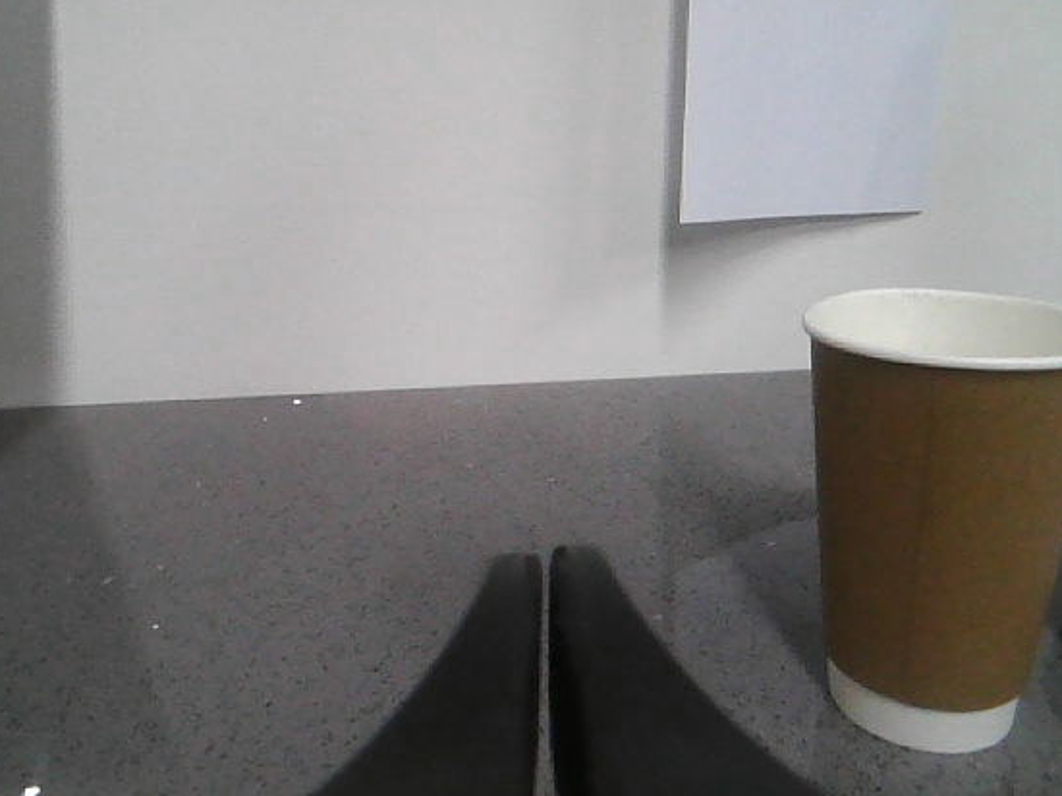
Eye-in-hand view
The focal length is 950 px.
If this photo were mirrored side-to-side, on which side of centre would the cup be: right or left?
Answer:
Left
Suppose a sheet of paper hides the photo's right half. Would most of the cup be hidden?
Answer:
Yes
